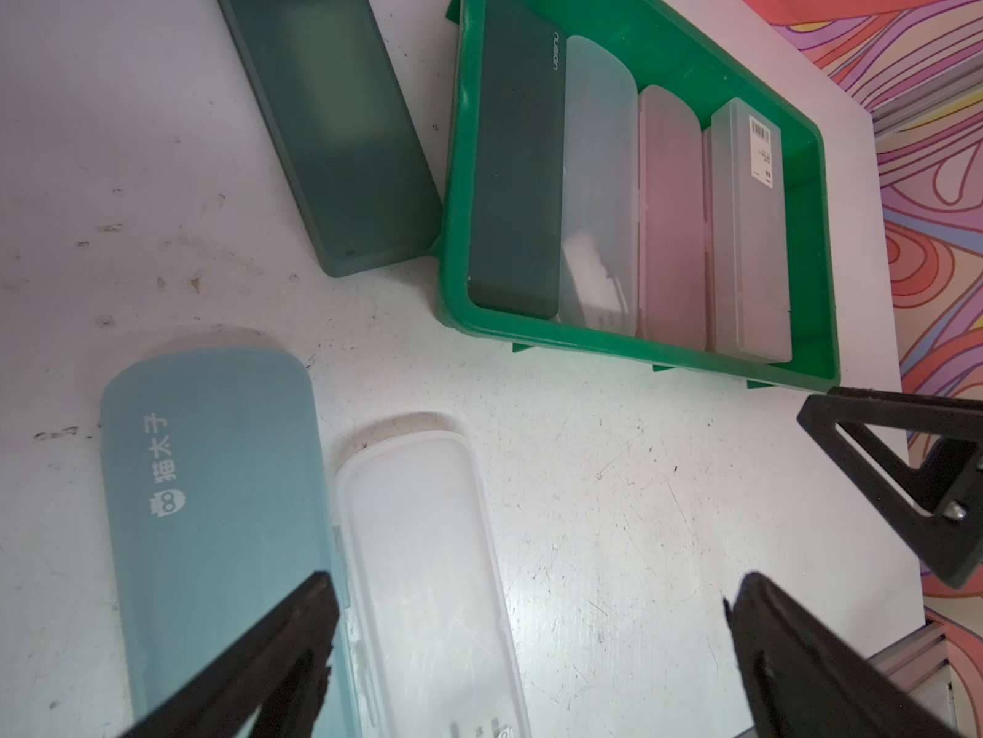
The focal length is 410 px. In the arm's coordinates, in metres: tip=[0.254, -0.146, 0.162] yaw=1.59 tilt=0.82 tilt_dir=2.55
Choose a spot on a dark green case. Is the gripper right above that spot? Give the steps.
Dark green case: pixel (312, 50)
Where the gripper would land: (388, 506)
Error right in the image ≈ -0.054 m
Error up in the image ≈ 0.215 m
Image right, in the arm's axes = (cos(yaw), sin(yaw)) = (cos(1.59), sin(1.59)) = (-0.019, 1.000)
Image up, in the arm's axes = (-sin(yaw), cos(yaw)) = (-1.000, -0.019)
Move = error right × image right + error up × image up = -0.054 × (-0.019, 1.000) + 0.215 × (-1.000, -0.019) = (-0.214, -0.058) m
New position = tip + move = (0.254, -0.146) + (-0.214, -0.058) = (0.040, -0.204) m
Distance to move = √((-0.214)² + (-0.058)²) = 0.222 m
Lined up (within 0.02 m)? 0.222 ≥ 0.02, so no
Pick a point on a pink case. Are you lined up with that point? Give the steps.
Pink case: pixel (673, 283)
Where the gripper would land: (388, 506)
Error right in the image ≈ 0.205 m
Error up in the image ≈ 0.147 m
Image right, in the arm's axes = (cos(yaw), sin(yaw)) = (cos(1.59), sin(1.59)) = (-0.019, 1.000)
Image up, in the arm's axes = (-sin(yaw), cos(yaw)) = (-1.000, -0.019)
Move = error right × image right + error up × image up = 0.205 × (-0.019, 1.000) + 0.147 × (-1.000, -0.019) = (-0.151, 0.202) m
New position = tip + move = (0.254, -0.146) + (-0.151, 0.202) = (0.103, 0.056) m
Distance to move = √((-0.151)² + 0.202²) = 0.252 m
Lined up (within 0.02 m)? 0.252 ≥ 0.02, so no
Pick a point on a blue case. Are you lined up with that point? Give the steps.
Blue case: pixel (222, 534)
Where the gripper would land: (388, 506)
Error right in the image ≈ -0.070 m
Error up in the image ≈ -0.003 m
Image right, in the arm's axes = (cos(yaw), sin(yaw)) = (cos(1.59), sin(1.59)) = (-0.019, 1.000)
Image up, in the arm's axes = (-sin(yaw), cos(yaw)) = (-1.000, -0.019)
Move = error right × image right + error up × image up = -0.070 × (-0.019, 1.000) + (-0.003) × (-1.000, -0.019) = (0.004, -0.070) m
New position = tip + move = (0.254, -0.146) + (0.004, -0.070) = (0.258, -0.216) m
Distance to move = √(0.004² + (-0.070)²) = 0.070 m
Lined up (within 0.02 m)? 0.070 ≥ 0.02, so no
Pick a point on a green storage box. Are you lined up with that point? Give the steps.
Green storage box: pixel (673, 57)
Where the gripper would land: (388, 506)
Error right in the image ≈ 0.188 m
Error up in the image ≈ 0.309 m
Image right, in the arm's axes = (cos(yaw), sin(yaw)) = (cos(1.59), sin(1.59)) = (-0.019, 1.000)
Image up, in the arm's axes = (-sin(yaw), cos(yaw)) = (-1.000, -0.019)
Move = error right × image right + error up × image up = 0.188 × (-0.019, 1.000) + 0.309 × (-1.000, -0.019) = (-0.313, 0.182) m
New position = tip + move = (0.254, -0.146) + (-0.313, 0.182) = (-0.059, 0.036) m
Distance to move = √((-0.313)² + 0.182²) = 0.362 m
Lined up (within 0.02 m)? 0.362 ≥ 0.02, so no
